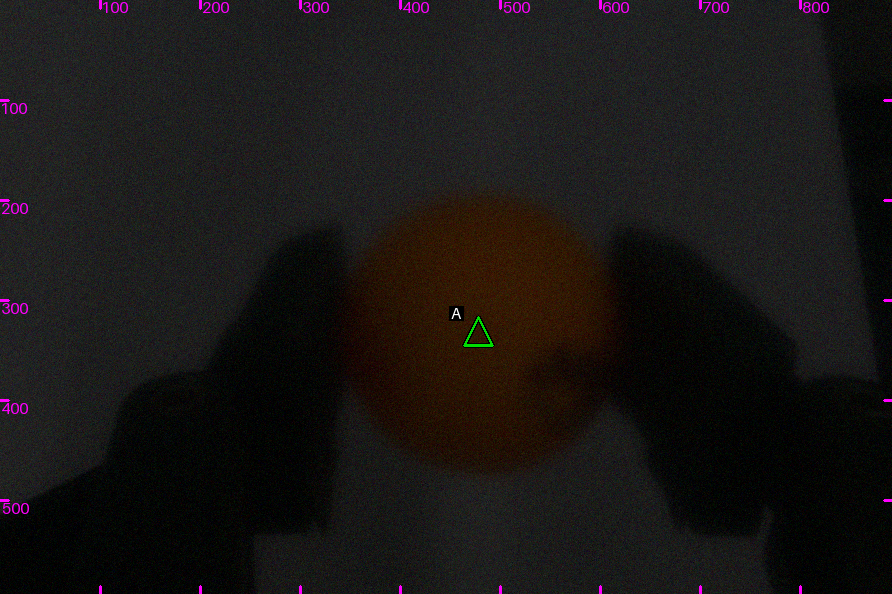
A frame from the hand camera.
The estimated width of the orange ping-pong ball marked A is 4 centimetres.
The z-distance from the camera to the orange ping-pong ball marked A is 8 centimetres.
